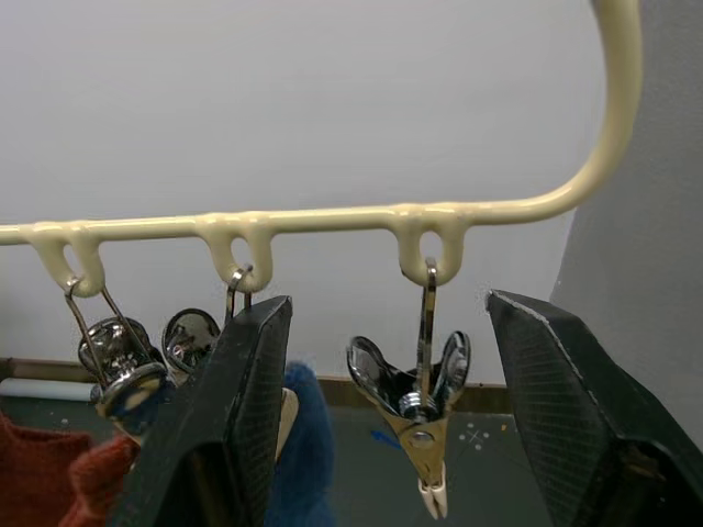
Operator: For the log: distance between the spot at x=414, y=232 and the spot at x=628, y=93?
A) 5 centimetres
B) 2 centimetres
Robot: A
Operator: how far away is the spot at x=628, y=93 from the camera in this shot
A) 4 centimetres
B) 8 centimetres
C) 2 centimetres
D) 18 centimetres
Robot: B
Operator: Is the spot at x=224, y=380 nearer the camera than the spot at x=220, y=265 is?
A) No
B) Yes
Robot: B
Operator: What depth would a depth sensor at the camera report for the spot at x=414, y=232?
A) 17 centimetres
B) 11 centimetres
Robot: B
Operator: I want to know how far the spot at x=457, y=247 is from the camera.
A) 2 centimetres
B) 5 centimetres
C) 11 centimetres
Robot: C
